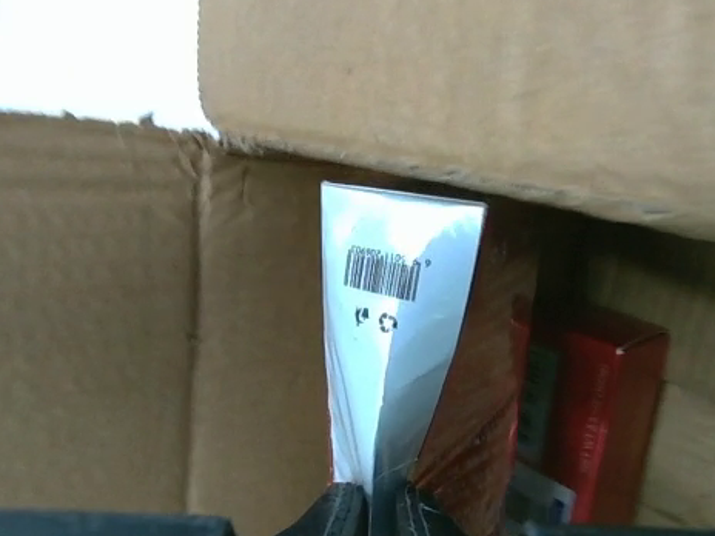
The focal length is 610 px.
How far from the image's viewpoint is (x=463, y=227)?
0.329ft

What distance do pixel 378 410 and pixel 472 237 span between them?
36mm

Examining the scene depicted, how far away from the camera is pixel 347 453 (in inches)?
4.67

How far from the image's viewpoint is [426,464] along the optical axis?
0.395ft

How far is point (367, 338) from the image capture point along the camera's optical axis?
0.365 feet

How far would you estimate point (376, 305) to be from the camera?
10.9 cm

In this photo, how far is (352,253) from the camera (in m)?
0.111

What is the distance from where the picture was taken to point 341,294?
114 millimetres

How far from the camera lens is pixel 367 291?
11.0 cm

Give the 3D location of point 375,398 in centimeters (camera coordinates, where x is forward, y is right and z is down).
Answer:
(11.1, 0.3, 2.4)

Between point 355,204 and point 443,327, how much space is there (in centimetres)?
2.7

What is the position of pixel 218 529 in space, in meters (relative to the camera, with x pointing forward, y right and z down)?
(0.036, -0.008, 0.016)

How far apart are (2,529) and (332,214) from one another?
0.084 m

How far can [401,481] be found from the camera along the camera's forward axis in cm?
11.5

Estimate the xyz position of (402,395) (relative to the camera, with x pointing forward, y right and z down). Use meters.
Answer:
(0.110, 0.008, 0.023)
